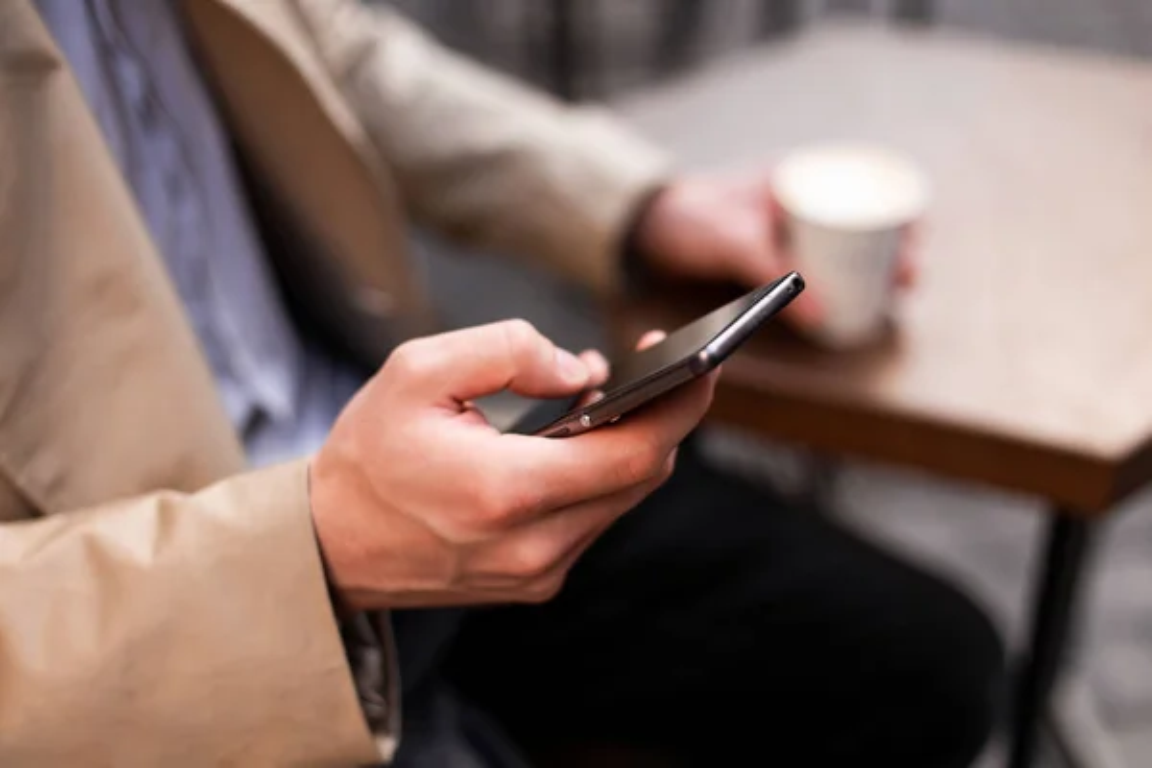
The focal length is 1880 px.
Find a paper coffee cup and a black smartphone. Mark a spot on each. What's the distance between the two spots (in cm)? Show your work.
Paper coffee cup: at (849, 231), depth ≈ 85.4 cm
Black smartphone: at (667, 361), depth ≈ 64.1 cm
Difference in the image plane ≈ 11.2 cm
Depth difference = 85.4 − 64.1 = 21.3 cm
Total distance = √(difference in the image plane² + depth difference²) = √(11.2² + 21.3²) = 24.1 cm
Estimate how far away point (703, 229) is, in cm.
95.2
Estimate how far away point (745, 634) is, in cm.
97.0
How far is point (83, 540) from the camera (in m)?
0.708
